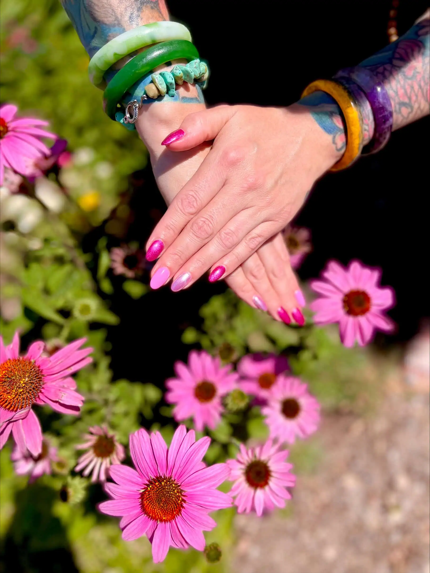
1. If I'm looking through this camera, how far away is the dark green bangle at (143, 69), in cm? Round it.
The estimated depth of the dark green bangle at (143, 69) from the camera is 47 centimetres.
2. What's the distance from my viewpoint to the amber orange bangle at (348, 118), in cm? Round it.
The range from the camera to the amber orange bangle at (348, 118) is 51 centimetres.
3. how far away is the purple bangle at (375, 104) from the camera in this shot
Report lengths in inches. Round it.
Measured from the camera, the purple bangle at (375, 104) is 20 inches away.
